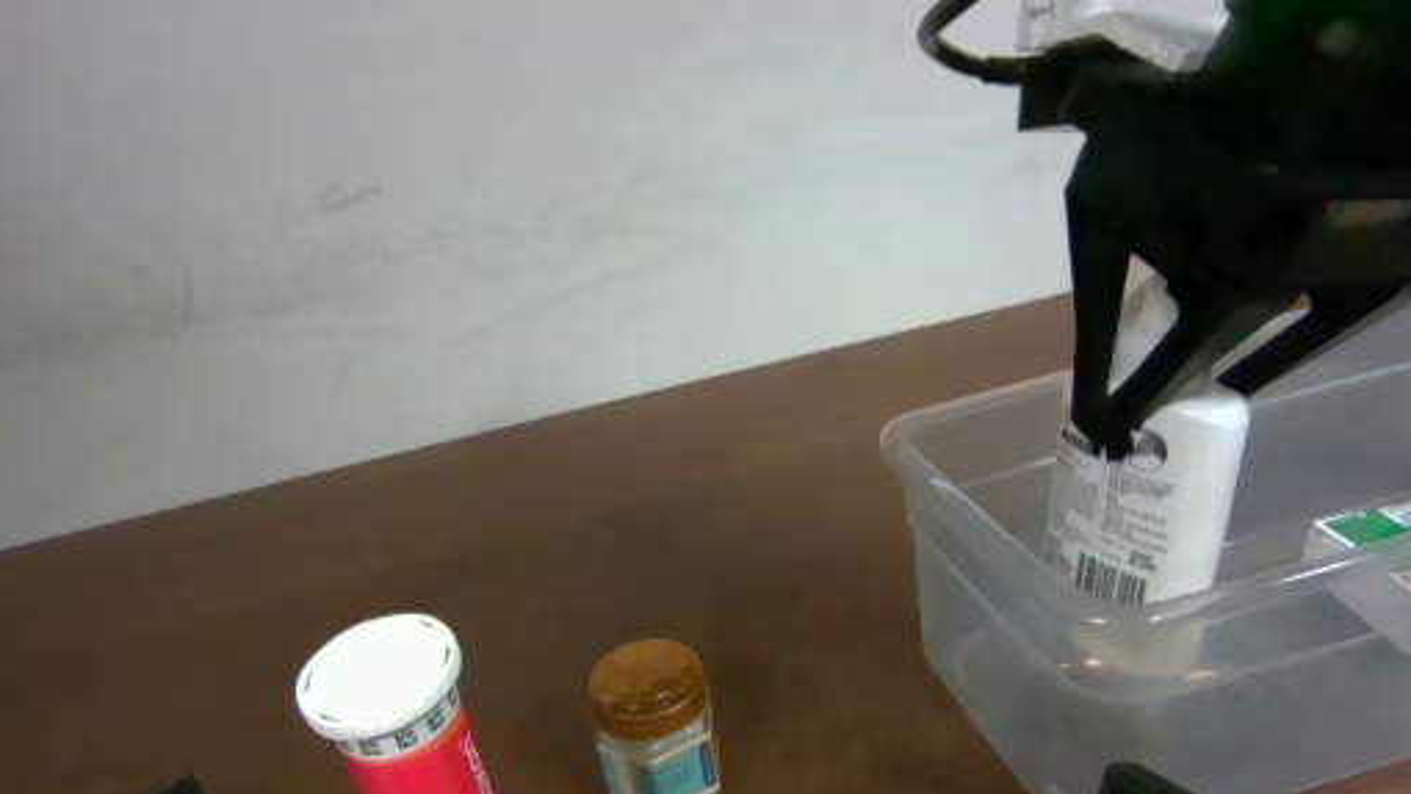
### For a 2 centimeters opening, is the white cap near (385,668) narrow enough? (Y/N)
N

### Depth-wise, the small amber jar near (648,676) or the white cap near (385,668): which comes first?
The white cap

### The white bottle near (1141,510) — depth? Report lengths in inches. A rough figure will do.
10 inches

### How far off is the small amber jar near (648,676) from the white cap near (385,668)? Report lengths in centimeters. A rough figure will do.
13 centimeters

